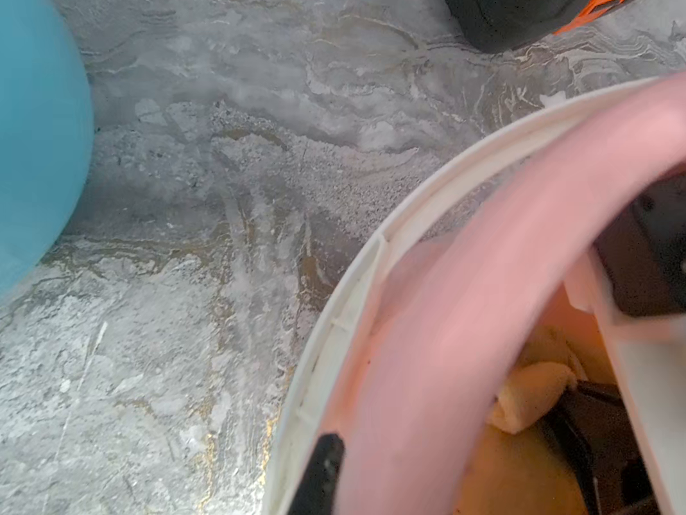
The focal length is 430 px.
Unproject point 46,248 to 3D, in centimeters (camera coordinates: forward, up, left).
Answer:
(19.1, 0.4, 12.3)

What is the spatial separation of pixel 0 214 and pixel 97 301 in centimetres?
7.1

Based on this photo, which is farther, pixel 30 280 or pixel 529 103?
pixel 529 103

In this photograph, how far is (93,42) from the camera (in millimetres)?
215

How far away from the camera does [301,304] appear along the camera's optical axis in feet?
0.76

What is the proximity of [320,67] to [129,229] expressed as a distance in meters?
0.13

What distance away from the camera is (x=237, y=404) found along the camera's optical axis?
0.22m

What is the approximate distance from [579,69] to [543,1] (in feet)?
0.31

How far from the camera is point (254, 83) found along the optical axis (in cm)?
23.0

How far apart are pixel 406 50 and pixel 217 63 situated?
0.11 m

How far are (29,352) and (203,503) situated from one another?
10.2 centimetres

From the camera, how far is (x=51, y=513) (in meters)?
0.21

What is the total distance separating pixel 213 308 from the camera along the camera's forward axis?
0.732 ft

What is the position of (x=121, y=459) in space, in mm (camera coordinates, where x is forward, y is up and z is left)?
(213, -85, 100)

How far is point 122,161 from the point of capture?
0.22m

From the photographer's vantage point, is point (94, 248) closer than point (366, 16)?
Yes

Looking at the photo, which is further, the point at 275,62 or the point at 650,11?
the point at 650,11

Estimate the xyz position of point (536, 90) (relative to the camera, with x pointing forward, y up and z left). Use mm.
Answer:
(265, 103, -127)

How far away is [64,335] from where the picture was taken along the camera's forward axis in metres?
0.21

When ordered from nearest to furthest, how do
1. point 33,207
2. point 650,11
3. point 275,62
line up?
point 33,207 → point 275,62 → point 650,11

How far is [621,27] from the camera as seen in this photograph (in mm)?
281

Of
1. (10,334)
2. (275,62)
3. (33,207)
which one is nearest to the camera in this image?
(33,207)

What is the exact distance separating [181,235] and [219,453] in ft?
0.33
